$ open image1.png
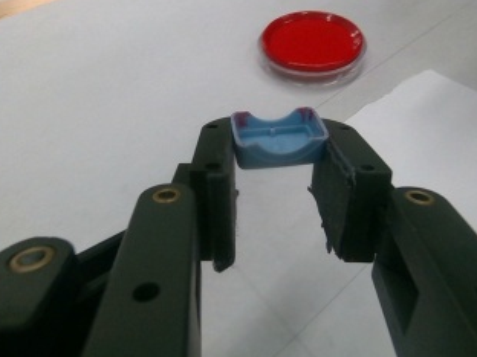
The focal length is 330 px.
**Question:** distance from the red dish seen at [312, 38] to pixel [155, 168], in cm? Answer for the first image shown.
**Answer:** 15.4

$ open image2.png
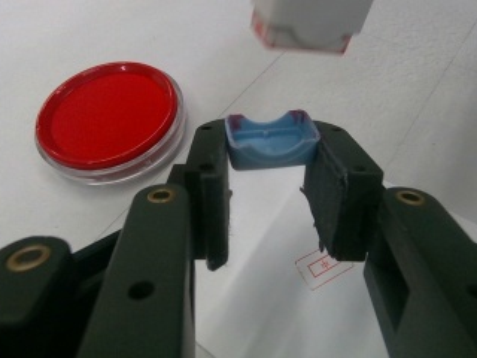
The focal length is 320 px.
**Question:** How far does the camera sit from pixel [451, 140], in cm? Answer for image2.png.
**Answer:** 16.6

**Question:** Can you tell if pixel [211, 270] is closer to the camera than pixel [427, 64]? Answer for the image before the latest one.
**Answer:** Yes

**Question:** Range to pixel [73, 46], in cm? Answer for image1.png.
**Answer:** 29.1

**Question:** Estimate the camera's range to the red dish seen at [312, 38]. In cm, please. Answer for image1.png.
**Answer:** 25.0

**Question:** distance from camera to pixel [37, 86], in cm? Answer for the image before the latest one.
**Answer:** 26.2

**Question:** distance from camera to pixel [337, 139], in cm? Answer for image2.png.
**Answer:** 9.1

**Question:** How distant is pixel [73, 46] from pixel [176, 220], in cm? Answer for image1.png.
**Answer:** 28.8

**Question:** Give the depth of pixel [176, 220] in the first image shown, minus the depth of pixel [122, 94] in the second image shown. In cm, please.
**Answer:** -11.9

